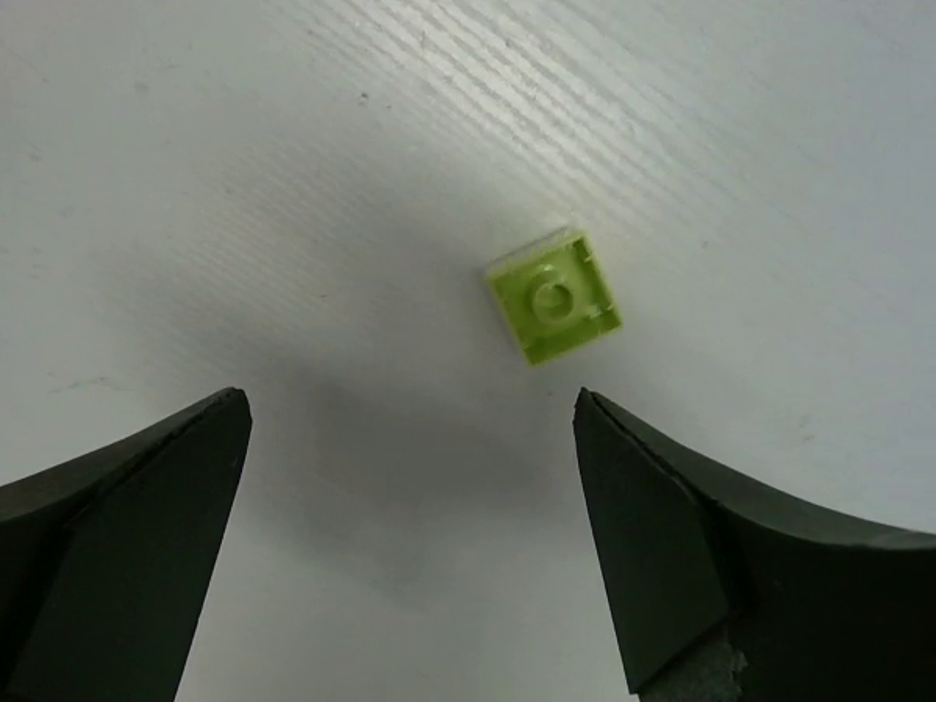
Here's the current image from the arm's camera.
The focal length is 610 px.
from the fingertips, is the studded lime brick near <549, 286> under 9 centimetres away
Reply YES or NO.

YES

